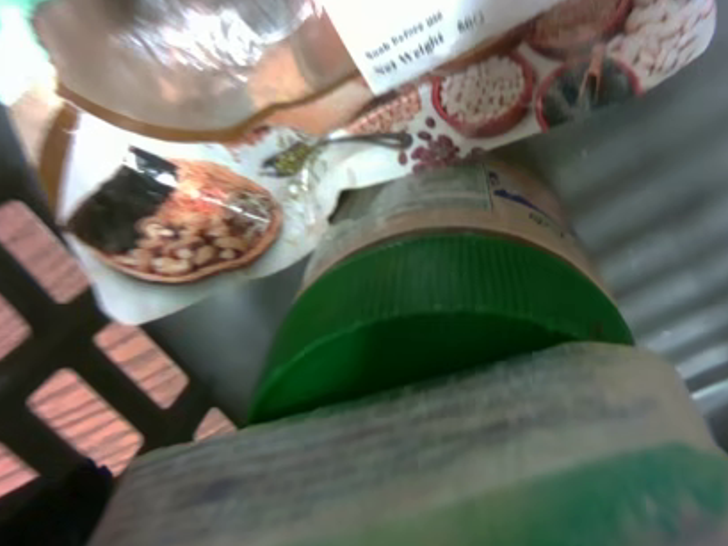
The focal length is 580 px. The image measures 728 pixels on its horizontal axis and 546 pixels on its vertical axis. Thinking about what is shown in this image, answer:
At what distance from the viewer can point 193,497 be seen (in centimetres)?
7.4

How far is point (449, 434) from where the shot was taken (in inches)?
2.56

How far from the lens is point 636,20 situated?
0.364ft

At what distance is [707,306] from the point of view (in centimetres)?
15.7

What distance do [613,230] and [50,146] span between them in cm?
13.6

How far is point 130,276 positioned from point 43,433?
0.04 meters

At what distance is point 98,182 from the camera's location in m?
0.13

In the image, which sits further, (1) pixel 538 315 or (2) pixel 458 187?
(2) pixel 458 187

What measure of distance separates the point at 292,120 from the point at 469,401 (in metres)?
0.07

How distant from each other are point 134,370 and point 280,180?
0.210ft

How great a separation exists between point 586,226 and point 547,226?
0.06 meters

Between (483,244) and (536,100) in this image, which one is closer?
(483,244)

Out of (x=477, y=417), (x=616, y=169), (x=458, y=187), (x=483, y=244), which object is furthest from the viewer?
(x=616, y=169)

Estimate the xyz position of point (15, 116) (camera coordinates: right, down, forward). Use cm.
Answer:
(-7.2, -3.3, 12.6)

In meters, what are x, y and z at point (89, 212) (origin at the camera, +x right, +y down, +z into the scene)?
(-0.058, -0.013, 0.127)

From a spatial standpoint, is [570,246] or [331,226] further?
[331,226]

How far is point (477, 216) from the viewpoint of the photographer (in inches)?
3.87

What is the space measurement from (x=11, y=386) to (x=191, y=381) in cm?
4.7

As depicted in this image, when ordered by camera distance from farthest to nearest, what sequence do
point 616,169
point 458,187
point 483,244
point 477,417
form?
1. point 616,169
2. point 458,187
3. point 483,244
4. point 477,417

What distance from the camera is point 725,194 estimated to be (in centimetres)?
14.3

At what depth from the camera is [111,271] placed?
0.12m

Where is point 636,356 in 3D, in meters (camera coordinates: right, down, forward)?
(0.032, 0.010, 0.064)

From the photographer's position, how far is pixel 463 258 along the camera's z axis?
0.09m
